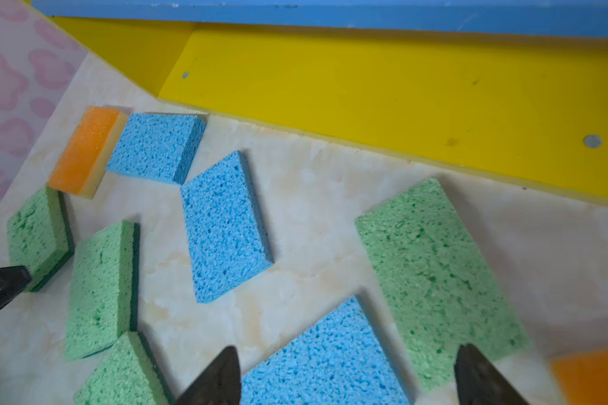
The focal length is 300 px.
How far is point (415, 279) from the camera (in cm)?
20.2
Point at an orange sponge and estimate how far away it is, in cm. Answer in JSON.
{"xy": [77, 176], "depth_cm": 38.1}
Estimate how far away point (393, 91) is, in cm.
26.7
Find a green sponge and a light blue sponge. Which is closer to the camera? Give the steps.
Green sponge: pixel (448, 306), depth: about 19.1 cm
Light blue sponge: pixel (160, 139), depth: about 35.1 cm
Comparison: 19.1 < 35.1
Closer to the camera: green sponge
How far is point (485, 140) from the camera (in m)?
0.225
